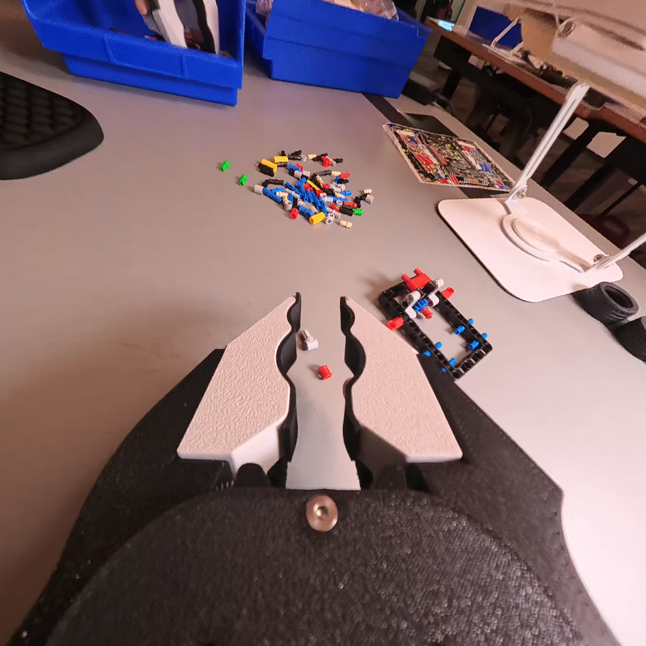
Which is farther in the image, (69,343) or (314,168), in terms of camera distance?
(314,168)

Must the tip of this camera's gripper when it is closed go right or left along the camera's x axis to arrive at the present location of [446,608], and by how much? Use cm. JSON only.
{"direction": "right", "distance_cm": 1.8}

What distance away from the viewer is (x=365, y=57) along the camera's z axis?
46.6 cm

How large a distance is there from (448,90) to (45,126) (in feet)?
8.435

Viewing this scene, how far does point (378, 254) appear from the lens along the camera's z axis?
10.51 inches

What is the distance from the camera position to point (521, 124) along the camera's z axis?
1526mm

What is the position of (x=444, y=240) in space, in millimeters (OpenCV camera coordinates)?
(138, -94, 307)

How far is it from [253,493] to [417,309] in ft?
0.666

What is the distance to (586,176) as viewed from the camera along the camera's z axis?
9.110ft

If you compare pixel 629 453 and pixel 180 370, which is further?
pixel 629 453

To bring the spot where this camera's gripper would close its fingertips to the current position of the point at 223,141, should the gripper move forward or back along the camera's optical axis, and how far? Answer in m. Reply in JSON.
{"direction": "forward", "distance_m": 0.163}

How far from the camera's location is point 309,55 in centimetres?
43.8

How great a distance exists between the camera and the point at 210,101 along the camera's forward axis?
1.172 feet

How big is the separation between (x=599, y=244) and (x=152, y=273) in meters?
0.564

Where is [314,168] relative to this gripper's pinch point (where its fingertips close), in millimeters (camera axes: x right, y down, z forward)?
(-10, -173, 176)

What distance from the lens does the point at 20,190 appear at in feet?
0.690

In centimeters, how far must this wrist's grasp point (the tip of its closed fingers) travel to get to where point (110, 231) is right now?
18.1

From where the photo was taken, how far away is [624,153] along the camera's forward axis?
1.119 m

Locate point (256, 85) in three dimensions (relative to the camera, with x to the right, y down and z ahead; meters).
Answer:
(-0.104, -0.372, 0.425)

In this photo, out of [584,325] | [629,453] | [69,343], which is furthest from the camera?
[584,325]

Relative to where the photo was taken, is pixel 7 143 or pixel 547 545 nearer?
pixel 547 545

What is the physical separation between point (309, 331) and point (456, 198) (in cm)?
31.3

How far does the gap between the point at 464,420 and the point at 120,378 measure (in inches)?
6.83

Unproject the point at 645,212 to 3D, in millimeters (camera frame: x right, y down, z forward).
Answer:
(1969, -676, 1657)

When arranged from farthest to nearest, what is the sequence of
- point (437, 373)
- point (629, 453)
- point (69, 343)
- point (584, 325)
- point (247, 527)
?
point (584, 325) → point (629, 453) → point (69, 343) → point (437, 373) → point (247, 527)

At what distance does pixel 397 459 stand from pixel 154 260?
215 mm

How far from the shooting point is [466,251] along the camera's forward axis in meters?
0.306
